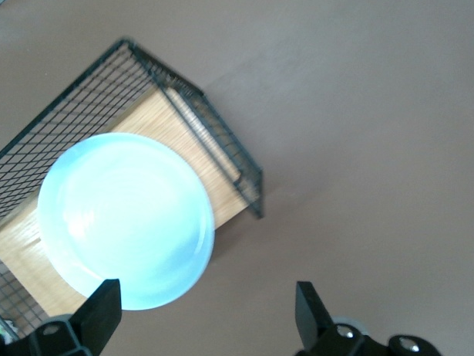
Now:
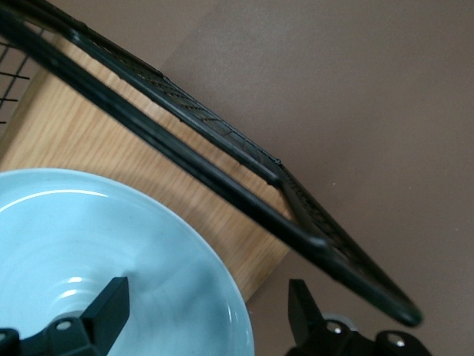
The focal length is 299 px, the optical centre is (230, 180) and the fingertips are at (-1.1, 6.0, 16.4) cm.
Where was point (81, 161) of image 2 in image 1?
[155, 136]
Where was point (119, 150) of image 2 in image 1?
[175, 137]
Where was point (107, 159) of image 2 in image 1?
[168, 139]
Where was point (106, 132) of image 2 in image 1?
[172, 127]
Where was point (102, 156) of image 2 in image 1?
[166, 137]
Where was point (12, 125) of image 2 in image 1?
[128, 111]
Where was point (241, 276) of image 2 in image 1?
[217, 214]
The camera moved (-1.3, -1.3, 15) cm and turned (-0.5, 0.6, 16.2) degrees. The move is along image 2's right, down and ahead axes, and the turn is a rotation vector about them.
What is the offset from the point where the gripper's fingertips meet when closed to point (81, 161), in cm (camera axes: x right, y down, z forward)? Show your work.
Match in image 1: (155, 136)
Lens distortion: small
Without the rotation = (155, 136) rotated by (0.5, -0.6, -16.2) degrees = (142, 156)
Parallax in x = 142 − 81 = 61 px
Pixels from centre = 142 − 230 = -88 px
Depth = (focal length × move right − pixels from centre × move ahead) ÷ parallax = (299 × (-1.3) − (-88) × 15) ÷ 61 = (-388.7 − (-1320)) ÷ 61 = 931.3 ÷ 61 = 15.3 cm
Right of the camera = (x − centre x) × depth ÷ focal length = (81 − 230) × 15.3 ÷ 299 = -7.6 cm
Down from the camera = (y − centre y) × depth ÷ focal length = (161 − 180) × 15.3 ÷ 299 = -1.0 cm
From the fingertips = (right, down, depth) − fingertips = (-7.6, -1.0, 15.3) − (-1.1, 6.0, 16.4) = (-6.5, -7.0, -1.1) cm
Would the fingertips close on that exact spot? no
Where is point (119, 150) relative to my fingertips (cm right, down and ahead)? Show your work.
Match in image 1: (175, 137)
Lens distortion: small
Without the rotation = (175, 137) rotated by (0.5, -0.6, -16.2) degrees = (162, 152)
Parallax in x = 162 − 119 = 43 px
Pixels from centre = 162 − 230 = -68 px
Depth = (focal length × move right − pixels from centre × move ahead) ÷ parallax = (299 × (-1.3) − (-68) × 15) ÷ 43 = (-388.7 − (-1020)) ÷ 43 = 631.3 ÷ 43 = 14.7 cm
Right of the camera = (x − centre x) × depth ÷ focal length = (119 − 230) × 14.7 ÷ 299 = -5.5 cm
Down from the camera = (y − centre y) × depth ÷ focal length = (150 − 180) × 14.7 ÷ 299 = -1.5 cm
From the fingertips = (right, down, depth) − fingertips = (-5.5, -1.5, 14.7) − (-1.1, 6.0, 16.4) = (-4.4, -7.5, -1.7) cm
Would the fingertips close on that exact spot? no
